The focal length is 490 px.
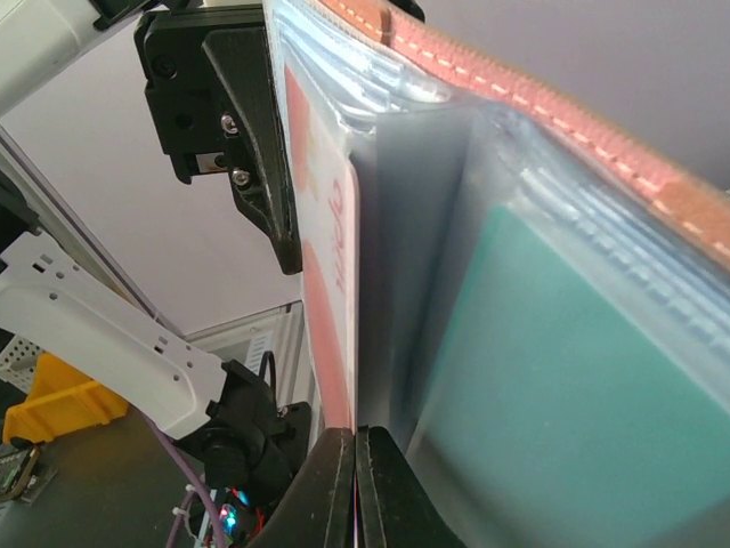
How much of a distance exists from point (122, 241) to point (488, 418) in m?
0.725

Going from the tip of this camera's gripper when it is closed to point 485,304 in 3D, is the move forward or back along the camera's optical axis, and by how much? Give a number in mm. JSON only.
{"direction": "back", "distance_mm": 23}

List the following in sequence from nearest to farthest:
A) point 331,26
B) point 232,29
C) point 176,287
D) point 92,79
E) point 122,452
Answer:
point 331,26
point 232,29
point 92,79
point 122,452
point 176,287

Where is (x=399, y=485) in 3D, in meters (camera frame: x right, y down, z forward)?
(0.005, 0.029, 0.067)

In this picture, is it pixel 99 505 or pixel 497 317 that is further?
pixel 99 505

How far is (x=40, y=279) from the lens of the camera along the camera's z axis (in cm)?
33.6

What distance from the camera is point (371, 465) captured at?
0.074 meters

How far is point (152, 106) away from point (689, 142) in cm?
64.1

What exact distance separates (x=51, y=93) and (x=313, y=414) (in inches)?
19.52

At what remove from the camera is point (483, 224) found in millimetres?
68

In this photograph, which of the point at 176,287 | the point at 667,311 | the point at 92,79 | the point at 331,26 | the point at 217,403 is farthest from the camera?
the point at 176,287

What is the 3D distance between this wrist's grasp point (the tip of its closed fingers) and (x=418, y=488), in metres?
0.030

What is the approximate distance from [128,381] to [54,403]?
1.273ft

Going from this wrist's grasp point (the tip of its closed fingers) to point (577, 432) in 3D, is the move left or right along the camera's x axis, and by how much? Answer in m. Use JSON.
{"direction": "right", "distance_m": 0.030}

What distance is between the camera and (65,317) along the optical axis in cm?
34.4

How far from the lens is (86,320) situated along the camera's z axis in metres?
0.351

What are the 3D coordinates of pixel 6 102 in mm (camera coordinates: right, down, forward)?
(-196, -94, 260)

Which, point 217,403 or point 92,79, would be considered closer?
point 217,403

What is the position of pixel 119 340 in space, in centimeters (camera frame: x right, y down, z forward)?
(-18.7, 5.1, 36.6)

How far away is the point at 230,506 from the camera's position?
0.473 metres

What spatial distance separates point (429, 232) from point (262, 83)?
9.2 cm

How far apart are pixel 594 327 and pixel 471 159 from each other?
0.087ft

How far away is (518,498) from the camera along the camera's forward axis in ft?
0.272

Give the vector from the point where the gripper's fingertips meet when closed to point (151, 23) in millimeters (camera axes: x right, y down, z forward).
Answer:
(-70, -118, 65)

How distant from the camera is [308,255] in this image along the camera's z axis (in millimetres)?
116

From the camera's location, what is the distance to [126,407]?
70.1cm

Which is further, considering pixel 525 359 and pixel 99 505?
pixel 99 505
